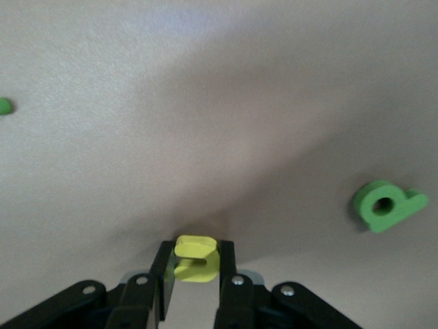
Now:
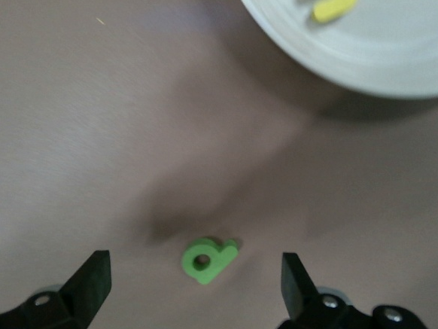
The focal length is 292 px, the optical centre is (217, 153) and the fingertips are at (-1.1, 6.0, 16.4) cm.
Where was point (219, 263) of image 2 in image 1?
[403, 210]
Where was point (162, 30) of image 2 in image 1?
out of view
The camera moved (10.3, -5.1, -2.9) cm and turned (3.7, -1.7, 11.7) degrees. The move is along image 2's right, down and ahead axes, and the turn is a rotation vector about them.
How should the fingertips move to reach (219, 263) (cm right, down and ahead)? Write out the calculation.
In image 1: (403, 210)
Lens distortion: small
Without the rotation = (403, 210) rotated by (-3.7, 1.7, -11.7) degrees = (427, 190)
Disparity in x = 427 - 219 = 208 px
Pixels from centre = 427 - 217 = 210 px
Depth = (focal length * move right - pixels from centre * move ahead) / disparity = (292 * 10.3 - 210 * (-2.9)) / 208 = (3007.6 - (-609)) / 208 = 3616.6 / 208 = 17.4 cm
Right of the camera = (x - centre x) * depth / focal length = (219 - 217) * 17.4 / 292 = 0.1 cm
Down from the camera = (y - centre y) * depth / focal length = (263 - 153) * 17.4 / 292 = 6.6 cm
From the fingertips = (right, down, depth) - fingertips = (0.1, 6.6, 17.4) - (-1.1, 6.0, 16.4) = (1.2, 0.6, 1.0) cm
Between the fingers? maybe
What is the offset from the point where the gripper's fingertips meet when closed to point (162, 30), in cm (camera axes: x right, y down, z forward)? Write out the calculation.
In image 1: out of view, so can't triangulate
Estimated depth: about 15.5 cm
Right of the camera = (x - centre x) * depth / focal length = (162 - 217) * 15.5 / 292 = -2.9 cm
Down from the camera = (y - centre y) * depth / focal length = (30 - 153) * 15.5 / 292 = -6.5 cm
From the fingertips = (right, down, depth) - fingertips = (-2.9, -6.5, 15.5) - (-1.1, 6.0, 16.4) = (-1.8, -12.5, -0.9) cm
Between the fingers? no
